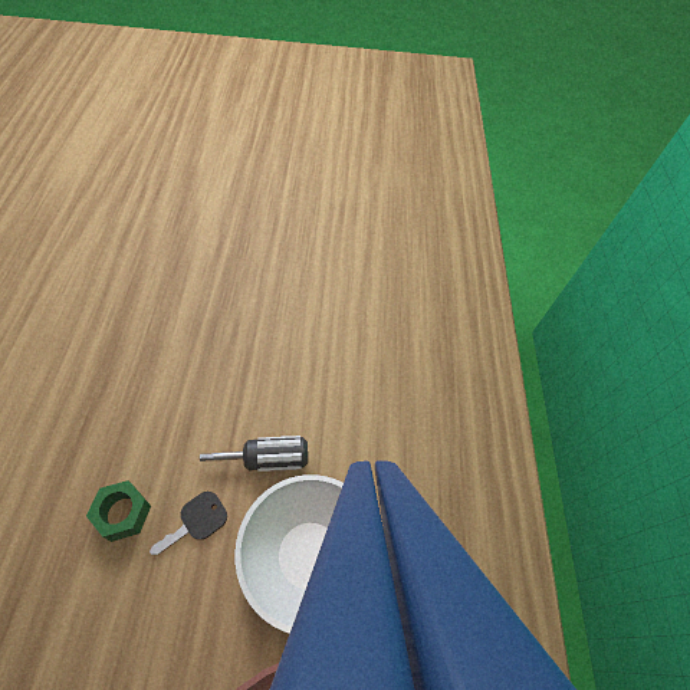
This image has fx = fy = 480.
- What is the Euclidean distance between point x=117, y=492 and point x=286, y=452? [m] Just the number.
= 0.115
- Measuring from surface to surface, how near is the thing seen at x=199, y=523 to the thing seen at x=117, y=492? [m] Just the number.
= 0.013
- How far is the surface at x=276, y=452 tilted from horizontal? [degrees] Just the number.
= 10
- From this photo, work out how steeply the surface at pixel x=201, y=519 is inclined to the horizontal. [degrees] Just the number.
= 0
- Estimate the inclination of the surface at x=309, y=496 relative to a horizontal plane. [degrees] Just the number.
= 43
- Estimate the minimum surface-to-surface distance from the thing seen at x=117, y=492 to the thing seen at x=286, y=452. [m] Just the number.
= 0.042
